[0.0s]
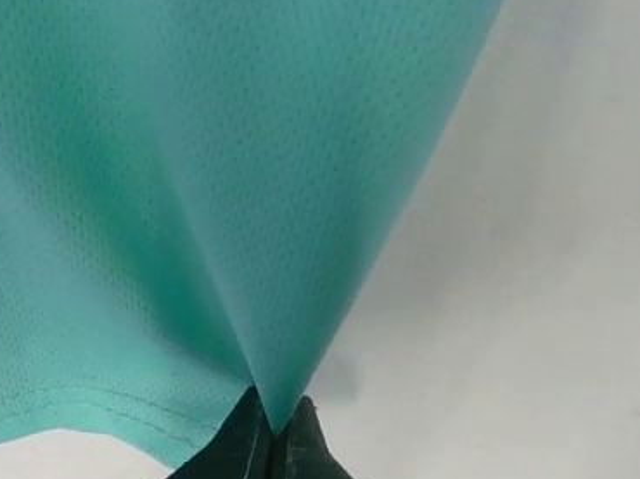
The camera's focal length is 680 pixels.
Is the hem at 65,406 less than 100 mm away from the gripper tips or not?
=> yes
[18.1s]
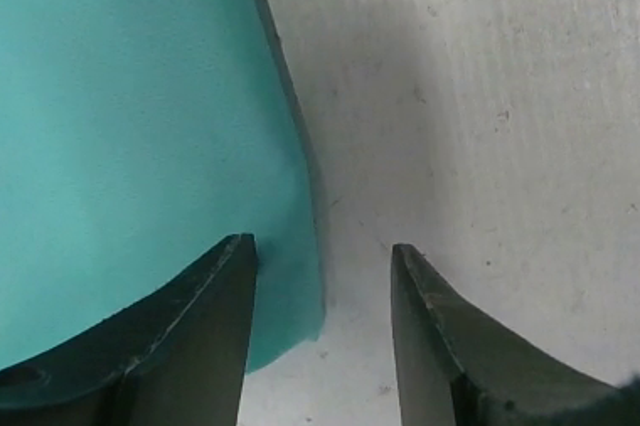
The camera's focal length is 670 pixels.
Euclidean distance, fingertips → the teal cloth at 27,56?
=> ~91 mm
